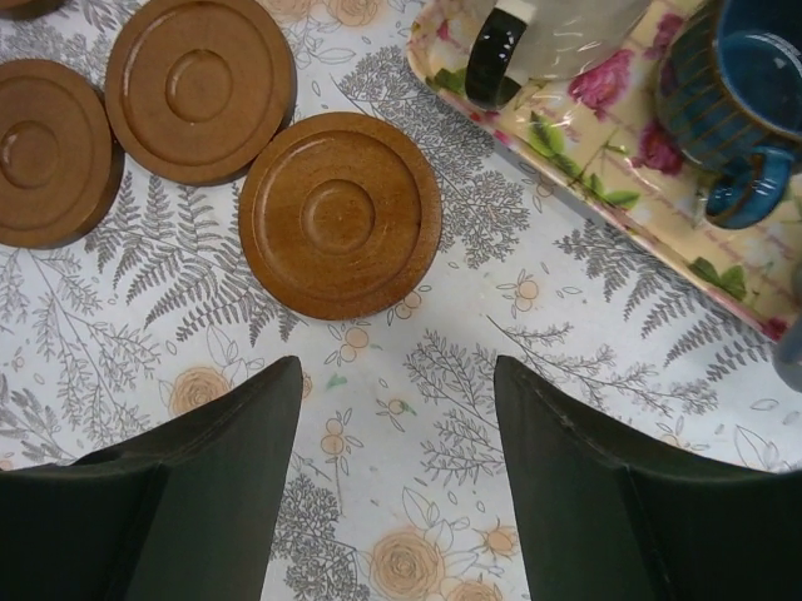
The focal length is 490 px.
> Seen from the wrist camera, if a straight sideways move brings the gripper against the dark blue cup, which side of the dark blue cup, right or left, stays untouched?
Right
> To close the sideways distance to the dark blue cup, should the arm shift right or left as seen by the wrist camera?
Right
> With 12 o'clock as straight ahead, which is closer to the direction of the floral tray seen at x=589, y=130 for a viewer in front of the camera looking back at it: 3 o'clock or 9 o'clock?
9 o'clock
